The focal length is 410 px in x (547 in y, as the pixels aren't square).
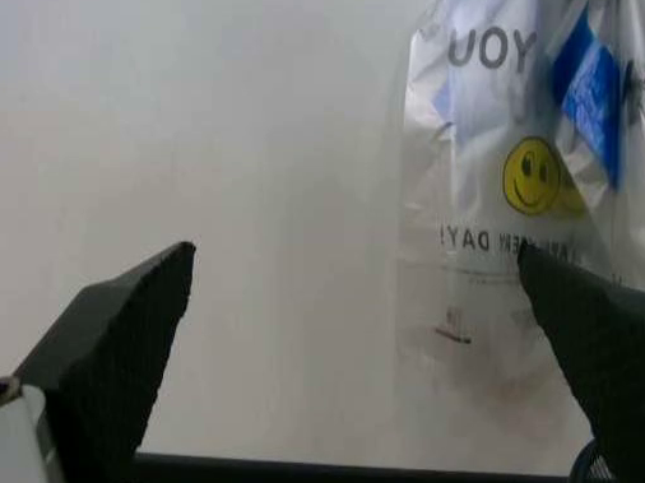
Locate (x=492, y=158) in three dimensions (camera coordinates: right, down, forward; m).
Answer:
(0.167, -0.061, 0.408)

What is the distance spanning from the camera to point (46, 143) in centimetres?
50.2

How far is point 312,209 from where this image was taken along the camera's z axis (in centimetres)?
49.9

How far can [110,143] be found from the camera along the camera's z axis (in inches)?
19.56

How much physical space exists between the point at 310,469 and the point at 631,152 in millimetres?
468

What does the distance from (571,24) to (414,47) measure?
0.485ft

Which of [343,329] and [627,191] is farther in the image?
[343,329]

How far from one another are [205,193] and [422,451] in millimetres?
386

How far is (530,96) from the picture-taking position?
40.6cm

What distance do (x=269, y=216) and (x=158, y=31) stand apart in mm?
198

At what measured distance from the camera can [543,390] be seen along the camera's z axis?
53.2cm

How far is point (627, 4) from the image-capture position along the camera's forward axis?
379mm

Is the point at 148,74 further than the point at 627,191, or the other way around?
the point at 148,74

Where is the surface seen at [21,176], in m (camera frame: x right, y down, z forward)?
(-0.375, -0.060, 0.512)

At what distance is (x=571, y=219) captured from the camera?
1.422 feet

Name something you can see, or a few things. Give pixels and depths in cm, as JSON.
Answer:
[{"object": "garbage bag", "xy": [528, 191], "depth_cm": 42.2}]

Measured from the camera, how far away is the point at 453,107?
41.0cm
